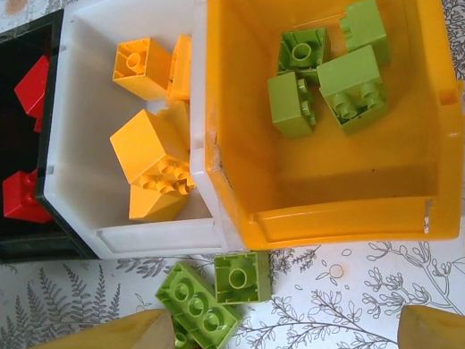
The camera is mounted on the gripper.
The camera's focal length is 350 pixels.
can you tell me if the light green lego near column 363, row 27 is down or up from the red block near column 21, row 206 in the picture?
up
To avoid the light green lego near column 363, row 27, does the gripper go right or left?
left
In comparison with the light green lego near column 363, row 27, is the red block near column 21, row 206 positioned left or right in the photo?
left
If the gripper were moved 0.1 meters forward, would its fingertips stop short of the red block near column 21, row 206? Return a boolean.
true
